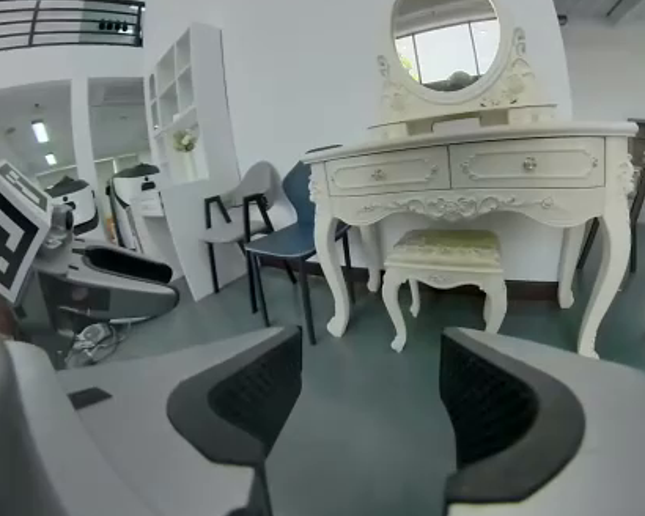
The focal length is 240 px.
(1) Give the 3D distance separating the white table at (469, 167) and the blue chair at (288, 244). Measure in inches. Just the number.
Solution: 28.0
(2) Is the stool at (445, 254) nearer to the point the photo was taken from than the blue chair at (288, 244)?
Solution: yes
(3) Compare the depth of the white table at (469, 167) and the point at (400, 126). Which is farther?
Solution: point at (400, 126)
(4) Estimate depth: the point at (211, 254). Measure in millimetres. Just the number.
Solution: 1443
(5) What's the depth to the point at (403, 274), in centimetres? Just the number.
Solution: 65.2
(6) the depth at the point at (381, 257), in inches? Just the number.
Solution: 45.5
